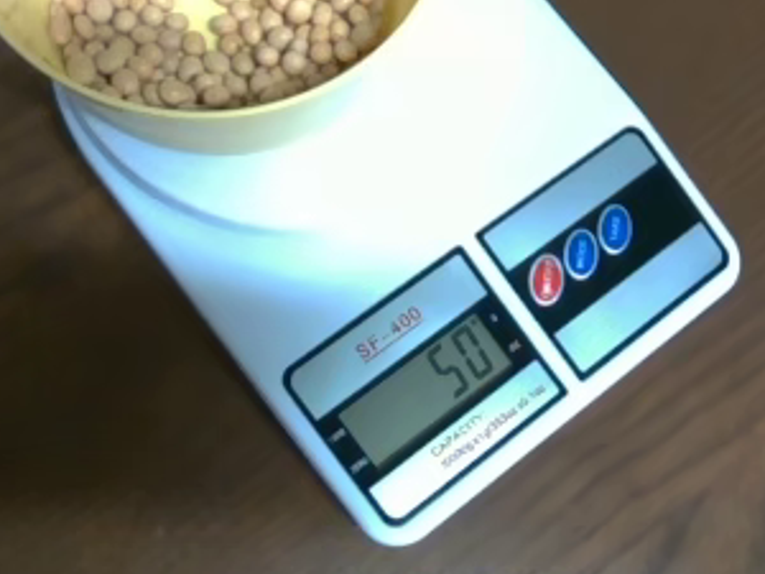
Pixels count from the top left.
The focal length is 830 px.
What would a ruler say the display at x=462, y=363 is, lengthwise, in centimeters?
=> Around 5 centimetres
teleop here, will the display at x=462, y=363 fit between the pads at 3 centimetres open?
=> Yes
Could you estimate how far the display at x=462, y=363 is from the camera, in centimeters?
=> Around 25 centimetres
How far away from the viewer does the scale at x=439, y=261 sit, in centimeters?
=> Around 25 centimetres
